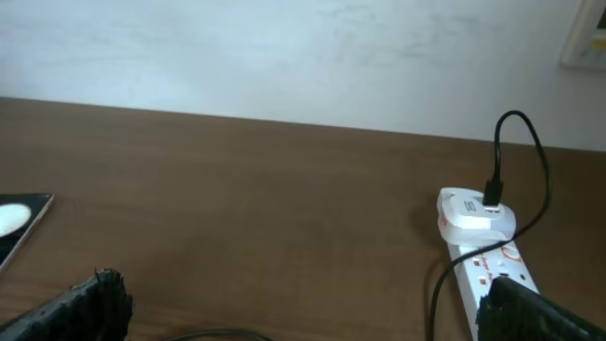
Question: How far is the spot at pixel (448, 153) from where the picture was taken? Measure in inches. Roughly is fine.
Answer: It's about 23 in away.

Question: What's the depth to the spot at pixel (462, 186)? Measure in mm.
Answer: Approximately 511 mm.

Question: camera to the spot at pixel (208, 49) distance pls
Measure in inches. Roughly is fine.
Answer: Estimated at 24 in.

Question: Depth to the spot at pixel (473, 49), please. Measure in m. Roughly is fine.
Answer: About 0.55 m from the camera.

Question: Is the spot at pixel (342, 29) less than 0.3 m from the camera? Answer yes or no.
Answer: No

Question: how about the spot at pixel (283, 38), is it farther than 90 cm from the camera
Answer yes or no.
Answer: No

